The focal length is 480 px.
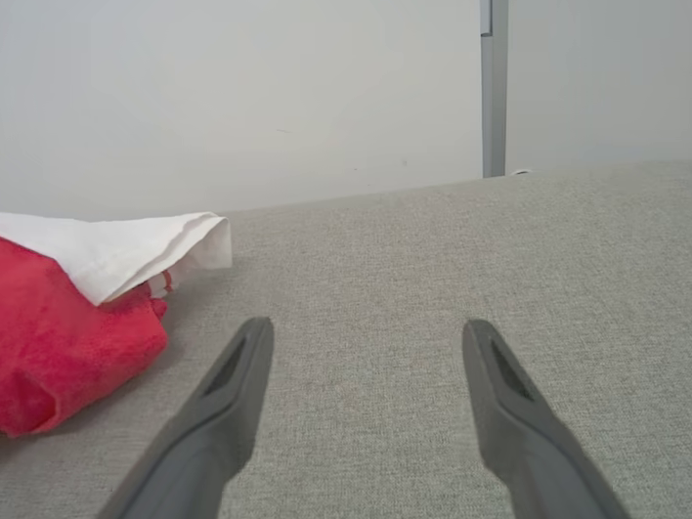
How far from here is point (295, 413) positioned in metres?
0.23

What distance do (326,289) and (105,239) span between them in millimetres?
129

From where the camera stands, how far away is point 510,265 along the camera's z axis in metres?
0.30

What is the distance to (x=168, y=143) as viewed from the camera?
0.63 metres

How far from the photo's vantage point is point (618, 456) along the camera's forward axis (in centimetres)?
18.9

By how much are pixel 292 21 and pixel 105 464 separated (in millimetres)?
500

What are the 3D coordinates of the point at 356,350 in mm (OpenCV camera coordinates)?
(5, 48, 256)

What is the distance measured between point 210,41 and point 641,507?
0.59m

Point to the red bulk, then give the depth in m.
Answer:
[12,328], 0.226 m

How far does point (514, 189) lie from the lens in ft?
1.34

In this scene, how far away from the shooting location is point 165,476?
71 millimetres

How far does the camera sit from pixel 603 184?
0.40m

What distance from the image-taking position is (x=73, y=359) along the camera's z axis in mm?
233

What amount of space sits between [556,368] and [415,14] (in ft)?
1.53

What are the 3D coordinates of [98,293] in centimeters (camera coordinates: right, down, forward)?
(-12.6, 1.7, 24.8)

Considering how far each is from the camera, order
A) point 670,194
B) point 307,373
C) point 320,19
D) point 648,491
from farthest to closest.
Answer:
1. point 320,19
2. point 670,194
3. point 307,373
4. point 648,491

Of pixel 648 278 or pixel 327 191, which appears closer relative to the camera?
pixel 648 278

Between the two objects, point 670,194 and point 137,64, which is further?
point 137,64
